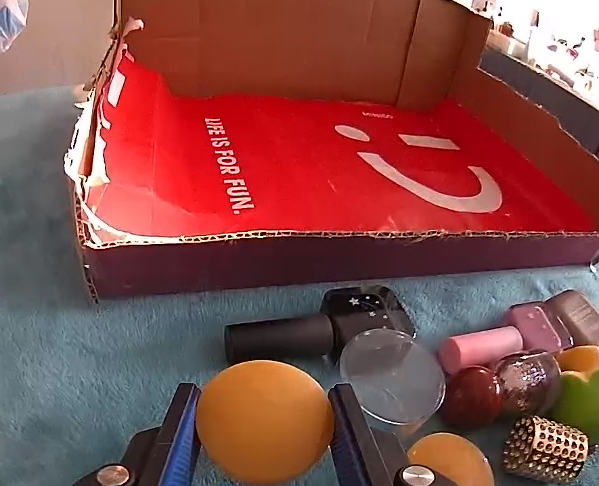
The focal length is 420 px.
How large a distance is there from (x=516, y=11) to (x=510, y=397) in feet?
5.758

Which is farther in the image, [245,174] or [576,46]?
[576,46]

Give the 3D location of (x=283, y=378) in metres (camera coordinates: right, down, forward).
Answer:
(-0.004, 0.037, 0.109)

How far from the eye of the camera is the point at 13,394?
0.122 meters

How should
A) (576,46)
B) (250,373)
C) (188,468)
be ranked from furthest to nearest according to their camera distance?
(576,46)
(250,373)
(188,468)

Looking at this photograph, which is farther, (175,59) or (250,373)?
(175,59)

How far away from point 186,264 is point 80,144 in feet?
0.216

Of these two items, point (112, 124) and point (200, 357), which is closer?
point (200, 357)

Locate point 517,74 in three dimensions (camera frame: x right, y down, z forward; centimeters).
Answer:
(78.7, -62.0, 127.1)

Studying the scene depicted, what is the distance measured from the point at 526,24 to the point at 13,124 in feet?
5.849

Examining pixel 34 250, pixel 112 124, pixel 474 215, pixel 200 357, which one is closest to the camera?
pixel 200 357

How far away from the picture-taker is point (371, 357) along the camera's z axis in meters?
0.133

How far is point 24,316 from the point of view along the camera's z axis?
150 millimetres

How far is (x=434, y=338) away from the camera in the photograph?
0.612 feet

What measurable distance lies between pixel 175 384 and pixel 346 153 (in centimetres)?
22.6

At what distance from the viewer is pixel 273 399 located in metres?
0.105

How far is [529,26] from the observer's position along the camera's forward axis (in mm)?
1356

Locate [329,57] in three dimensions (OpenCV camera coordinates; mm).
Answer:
(32, -182, 380)

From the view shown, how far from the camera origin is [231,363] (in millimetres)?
151

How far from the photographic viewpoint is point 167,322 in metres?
0.165

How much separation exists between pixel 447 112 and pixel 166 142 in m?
0.317

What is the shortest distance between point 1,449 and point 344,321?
0.139 m

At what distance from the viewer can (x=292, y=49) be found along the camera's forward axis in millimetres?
366
